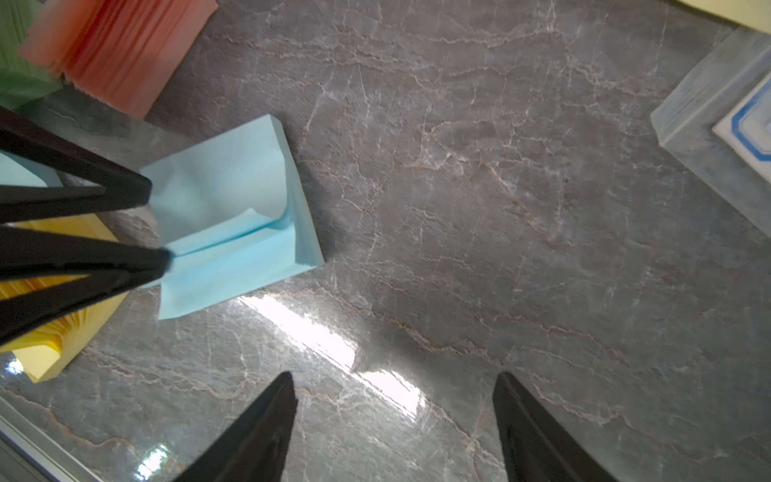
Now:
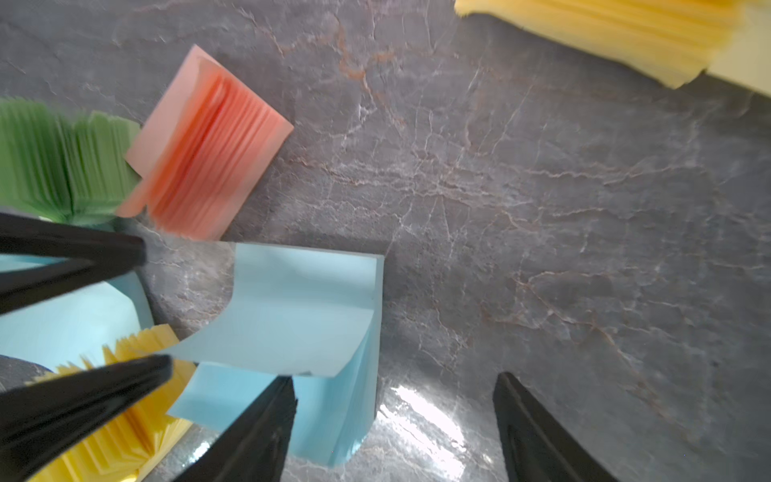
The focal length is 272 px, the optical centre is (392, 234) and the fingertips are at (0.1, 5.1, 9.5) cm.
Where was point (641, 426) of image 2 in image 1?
[515, 235]
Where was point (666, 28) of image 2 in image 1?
out of view
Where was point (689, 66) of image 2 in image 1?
out of view
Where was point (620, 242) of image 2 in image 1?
[500, 93]
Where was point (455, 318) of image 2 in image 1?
[372, 168]
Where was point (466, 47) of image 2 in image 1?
out of view
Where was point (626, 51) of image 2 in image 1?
out of view
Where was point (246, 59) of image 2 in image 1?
out of view
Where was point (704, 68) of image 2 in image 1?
out of view
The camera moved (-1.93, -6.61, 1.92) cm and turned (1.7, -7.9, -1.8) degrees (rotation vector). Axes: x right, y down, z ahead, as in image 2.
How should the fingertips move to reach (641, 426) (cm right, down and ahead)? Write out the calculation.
In image 1: (515, 235)
Lens distortion: small
With the camera's turn undone = (515, 235) rotated by (-1.7, 7.9, 1.8) degrees = (563, 248)
Shift in y = 248 - 426 = -178 px
Pixels from centre = 248 - 234 = 14 px
Depth = (focal length * move down - pixels from centre * move ahead) / shift = (272 * (-6.61) - 14 * 1.92) / (-178) = (-1797.92 - 26.88) / (-178) = -1824.8 / (-178) = 10.3 cm
Right of the camera: about 9.5 cm
Down from the camera: about 6.8 cm
Offset = (right, down, depth) - fingertips = (9.5, 6.8, 10.3) - (0.1, 5.1, 9.5) = (9.4, 1.7, 0.8) cm
Between the fingers? no
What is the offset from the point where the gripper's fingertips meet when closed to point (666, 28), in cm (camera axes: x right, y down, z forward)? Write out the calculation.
In image 1: out of view, so can't triangulate
Depth: about 10.1 cm
Right of the camera: about 10.3 cm
Down from the camera: about -7.2 cm
Offset = (right, down, depth) - fingertips = (10.3, -7.2, 10.1) - (0.1, 5.1, 9.5) = (10.2, -12.3, 0.6) cm
Between the fingers? no
